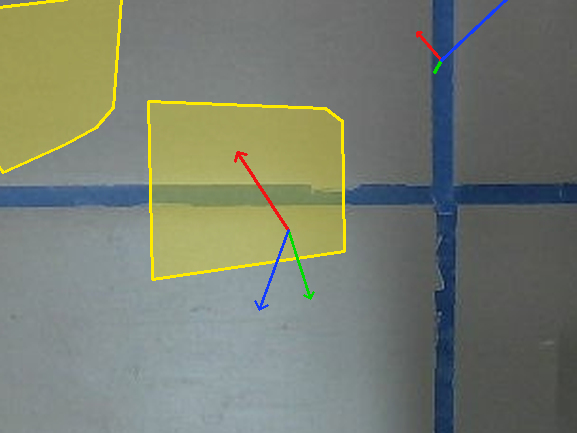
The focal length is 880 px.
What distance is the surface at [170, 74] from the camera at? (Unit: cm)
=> Approximately 42.3 centimetres.
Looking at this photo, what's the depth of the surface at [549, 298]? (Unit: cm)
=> Approximately 41.8 centimetres.
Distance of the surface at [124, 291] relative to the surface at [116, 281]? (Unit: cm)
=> Approximately 0.6 centimetres.
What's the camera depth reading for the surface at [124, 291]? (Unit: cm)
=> Approximately 43.7 centimetres.
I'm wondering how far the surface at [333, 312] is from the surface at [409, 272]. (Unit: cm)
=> Approximately 4.2 centimetres.
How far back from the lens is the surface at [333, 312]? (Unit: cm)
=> Approximately 42.9 centimetres.
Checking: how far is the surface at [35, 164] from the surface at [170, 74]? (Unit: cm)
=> Approximately 7.7 centimetres.
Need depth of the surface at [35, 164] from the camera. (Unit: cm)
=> Approximately 43.4 centimetres.
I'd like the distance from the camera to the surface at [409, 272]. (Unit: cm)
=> Approximately 42.3 centimetres.
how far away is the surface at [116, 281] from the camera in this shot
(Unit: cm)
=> Approximately 43.7 centimetres.
